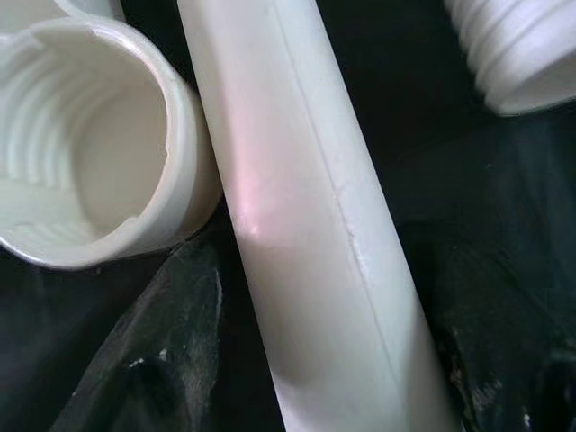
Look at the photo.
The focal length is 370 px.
> Is the spot at (x=439, y=385) out past 10cm from the camera?
nope
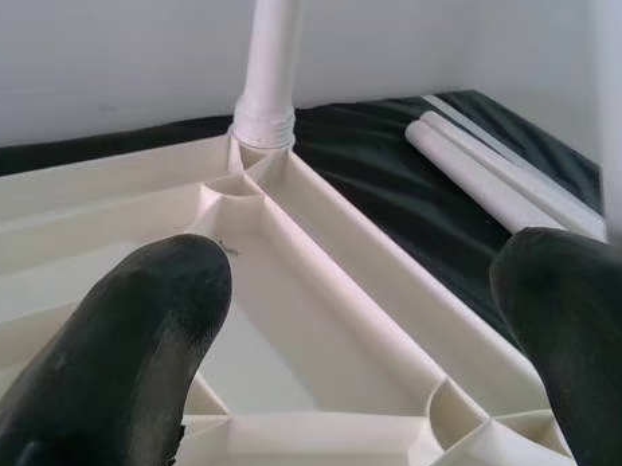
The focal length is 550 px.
> Is the ribbed underside seen at (x=327, y=301) out past 50cm from the camera?
nope
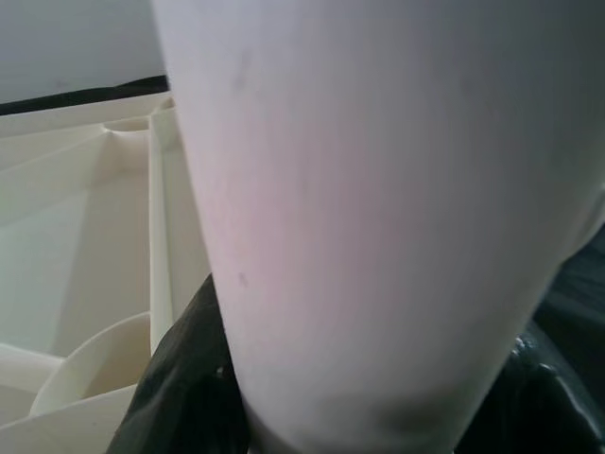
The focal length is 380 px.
> Is the leg seen at (x=378, y=218) out past 3cm from the camera?
yep
